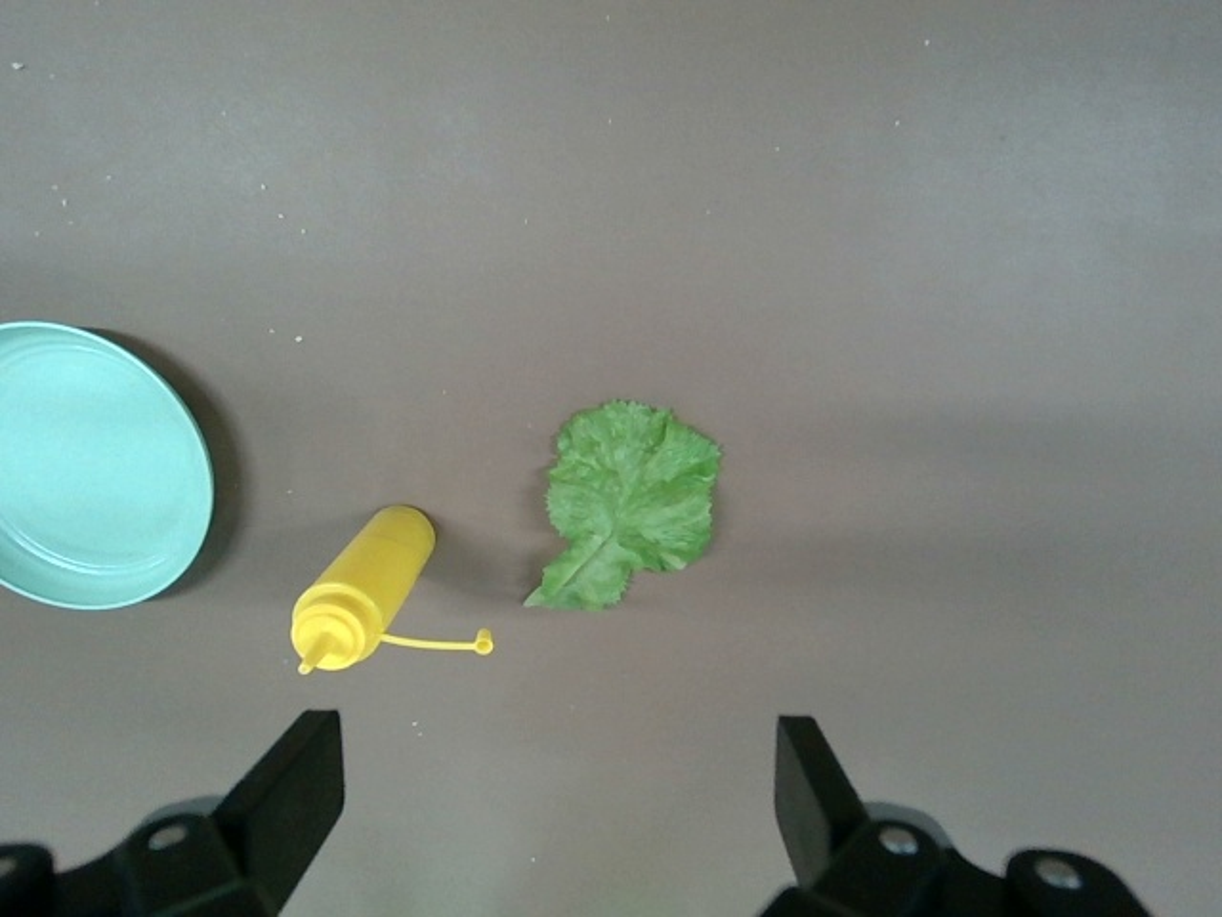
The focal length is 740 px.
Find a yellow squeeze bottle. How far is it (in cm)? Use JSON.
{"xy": [361, 591], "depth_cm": 39.1}
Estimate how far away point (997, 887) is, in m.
0.10
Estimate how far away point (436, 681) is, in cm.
55.3
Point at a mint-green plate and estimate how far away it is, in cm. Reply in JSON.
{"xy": [86, 470], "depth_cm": 50.9}
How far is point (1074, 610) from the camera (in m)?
0.53
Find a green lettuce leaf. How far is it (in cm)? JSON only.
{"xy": [631, 503], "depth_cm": 49.7}
